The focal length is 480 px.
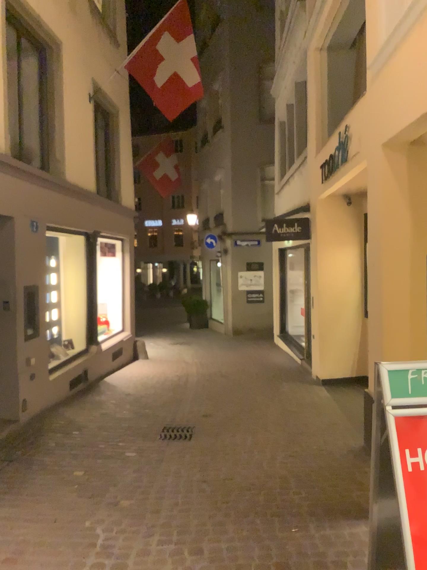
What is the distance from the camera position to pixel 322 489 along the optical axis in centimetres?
356

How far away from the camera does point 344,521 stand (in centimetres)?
310

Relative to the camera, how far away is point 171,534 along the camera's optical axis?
3.04 metres

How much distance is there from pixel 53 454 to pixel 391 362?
346 cm

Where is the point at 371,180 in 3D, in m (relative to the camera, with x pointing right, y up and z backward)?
(1.39, 0.86, -4.19)

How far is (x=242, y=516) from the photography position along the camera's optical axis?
3230 millimetres

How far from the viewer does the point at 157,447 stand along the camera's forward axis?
4605 mm

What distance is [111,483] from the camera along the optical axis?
3795 mm

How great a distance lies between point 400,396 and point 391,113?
2.39 m

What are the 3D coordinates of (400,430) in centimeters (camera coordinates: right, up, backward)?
(80, -64, -203)

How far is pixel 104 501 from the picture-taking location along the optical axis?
3.49 metres

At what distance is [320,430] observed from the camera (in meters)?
4.95

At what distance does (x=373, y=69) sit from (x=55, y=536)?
4.32m

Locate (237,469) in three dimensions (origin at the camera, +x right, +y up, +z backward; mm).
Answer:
(214, -1607, -4023)

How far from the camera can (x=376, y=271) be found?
4.24 m
